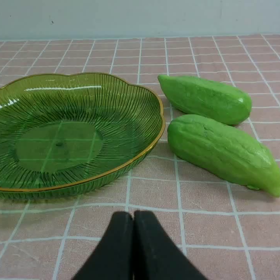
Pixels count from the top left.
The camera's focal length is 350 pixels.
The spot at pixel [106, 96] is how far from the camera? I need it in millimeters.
About 463 mm

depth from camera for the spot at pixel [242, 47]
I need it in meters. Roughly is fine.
About 0.69 m

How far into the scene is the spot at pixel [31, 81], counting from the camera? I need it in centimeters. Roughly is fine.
About 47 cm

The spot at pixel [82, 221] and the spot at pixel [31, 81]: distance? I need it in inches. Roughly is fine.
About 9 in

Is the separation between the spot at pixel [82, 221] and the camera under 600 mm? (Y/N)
Y

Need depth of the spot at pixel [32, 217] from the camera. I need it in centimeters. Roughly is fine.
About 31 cm

